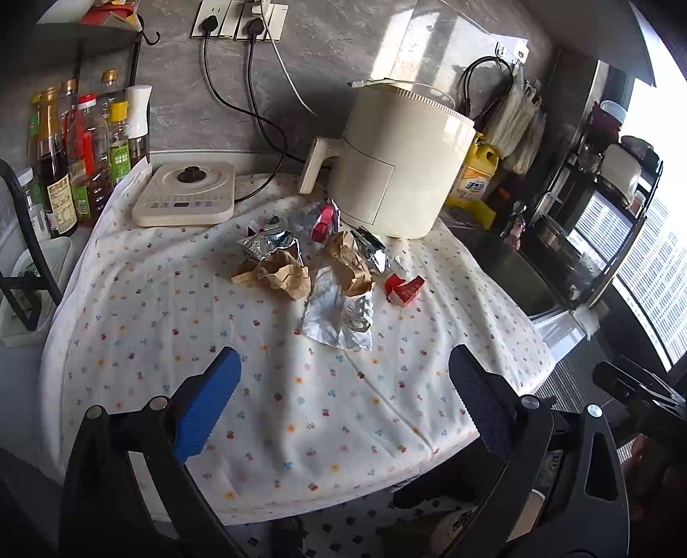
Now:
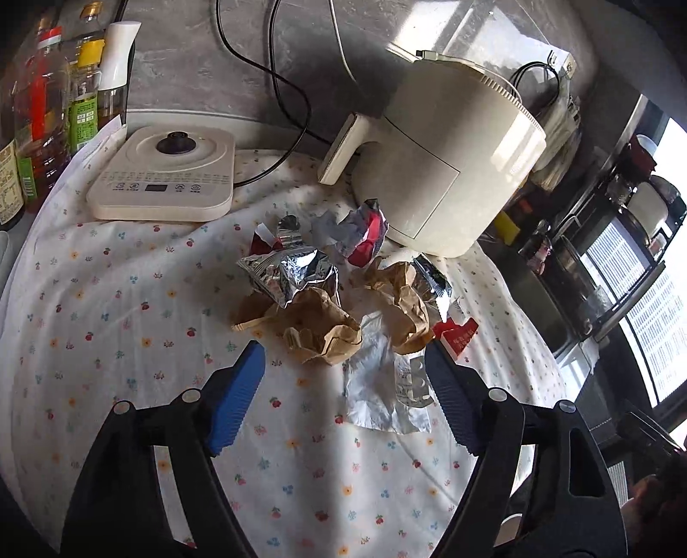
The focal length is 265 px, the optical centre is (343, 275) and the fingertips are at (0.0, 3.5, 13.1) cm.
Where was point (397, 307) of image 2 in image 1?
[341, 262]
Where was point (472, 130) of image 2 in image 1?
[398, 133]
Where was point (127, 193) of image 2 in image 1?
[161, 209]
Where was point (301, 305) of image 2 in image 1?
[276, 264]
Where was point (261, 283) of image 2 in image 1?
[250, 253]
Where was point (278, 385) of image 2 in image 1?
[259, 313]
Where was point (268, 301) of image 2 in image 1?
[255, 264]
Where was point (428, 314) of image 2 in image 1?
[366, 266]
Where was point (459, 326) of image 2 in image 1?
[405, 281]
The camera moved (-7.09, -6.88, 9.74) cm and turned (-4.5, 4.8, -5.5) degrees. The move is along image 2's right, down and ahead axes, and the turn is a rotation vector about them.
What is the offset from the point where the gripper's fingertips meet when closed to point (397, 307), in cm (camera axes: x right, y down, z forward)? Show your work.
Match in image 1: (341, 262)
Lens distortion: small
Corrected for the turn = (341, 262) rotated by (4.5, -4.8, 5.5) degrees = (321, 240)
Shift in x = 321 - 397 = -76 px
Pixels from centre = 321 - 343 = -22 px
Depth = (focal length × move right - pixels from centre × move ahead) / shift = (265 × (-7.09) - (-22) × 9.74) / (-76) = (-1878.85 - (-214.28)) / (-76) = -1664.57 / (-76) = 21.9 cm
Right of the camera = (x - centre x) × depth / focal length = (397 - 343) × 21.9 / 265 = 4.5 cm
Down from the camera = (y - centre y) × depth / focal length = (307 - 275) × 21.9 / 265 = 2.6 cm
From the fingertips = (right, down, depth) - fingertips = (4.5, 2.6, 21.9) - (0.0, 3.5, 13.1) = (4.5, -0.9, 8.8) cm
Would the fingertips close on that exact spot? no
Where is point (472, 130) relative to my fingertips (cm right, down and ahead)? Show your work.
Match in image 1: (398, 133)
Lens distortion: too large to triangulate
Depth by eye ≈ 23.6 cm
Right of the camera ≈ 14.3 cm
Down from the camera ≈ -16.0 cm
From the fingertips = (right, down, depth) - fingertips = (14.3, -16.0, 23.6) - (0.0, 3.5, 13.1) = (14.3, -19.5, 10.5) cm
Would the fingertips close on that exact spot? no
